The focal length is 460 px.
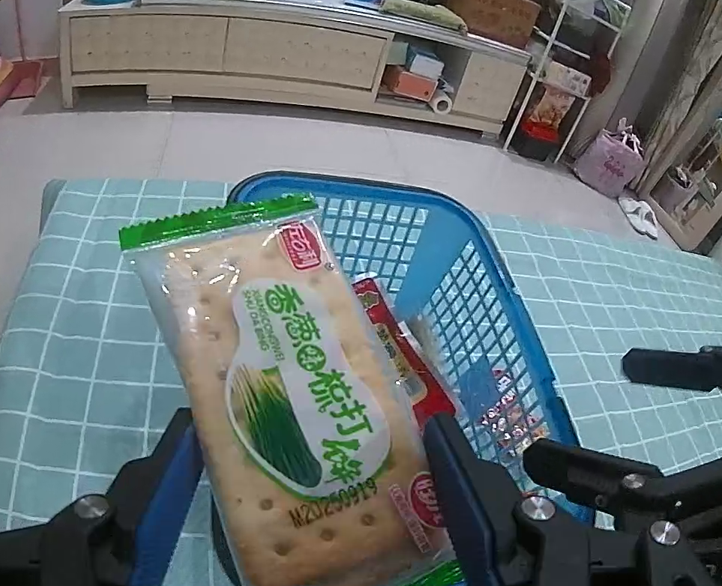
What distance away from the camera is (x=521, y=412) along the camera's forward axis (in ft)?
0.815

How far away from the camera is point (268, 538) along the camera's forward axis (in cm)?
10.6

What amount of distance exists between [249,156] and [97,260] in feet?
2.927

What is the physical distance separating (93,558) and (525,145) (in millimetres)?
1802

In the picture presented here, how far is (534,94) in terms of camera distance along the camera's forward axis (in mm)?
1492

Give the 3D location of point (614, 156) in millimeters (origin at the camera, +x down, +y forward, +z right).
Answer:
(-537, 1573, 1020)

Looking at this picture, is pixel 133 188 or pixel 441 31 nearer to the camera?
pixel 133 188

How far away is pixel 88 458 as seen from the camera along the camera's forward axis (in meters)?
0.238

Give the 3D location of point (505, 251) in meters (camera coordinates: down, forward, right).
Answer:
(-0.046, 0.491, 0.161)

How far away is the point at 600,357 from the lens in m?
0.427

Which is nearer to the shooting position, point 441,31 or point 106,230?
point 106,230

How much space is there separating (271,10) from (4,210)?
2.959 ft

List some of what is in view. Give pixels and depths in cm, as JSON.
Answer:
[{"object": "cracker packet", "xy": [298, 394], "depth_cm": 12.5}, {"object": "checked cloth", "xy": [65, 379], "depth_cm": 26.8}, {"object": "blue basket", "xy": [462, 259], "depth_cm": 31.0}]

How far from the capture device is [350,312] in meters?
0.144

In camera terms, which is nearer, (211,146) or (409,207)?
(409,207)

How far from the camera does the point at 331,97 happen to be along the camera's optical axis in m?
1.372

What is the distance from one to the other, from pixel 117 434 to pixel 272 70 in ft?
4.180

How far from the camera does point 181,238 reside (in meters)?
0.139
